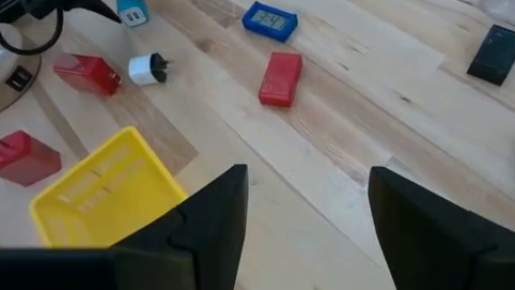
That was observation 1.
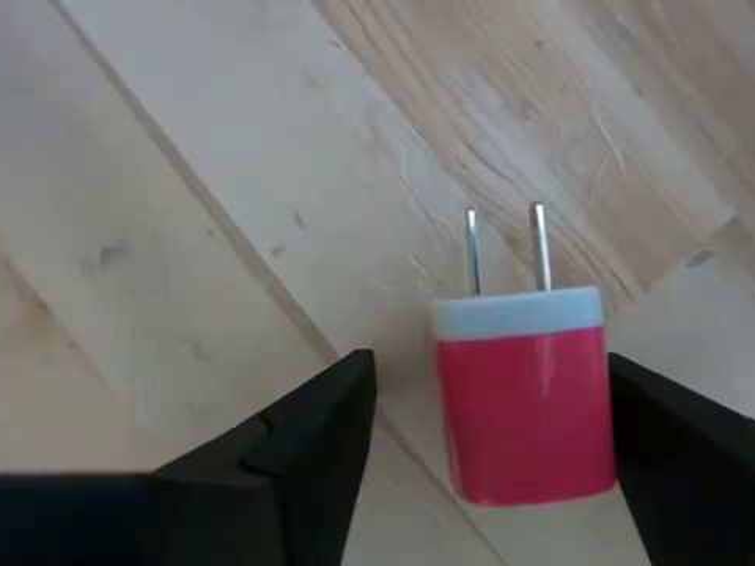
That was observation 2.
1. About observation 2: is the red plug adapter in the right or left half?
Right
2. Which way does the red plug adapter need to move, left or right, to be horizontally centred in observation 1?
Right
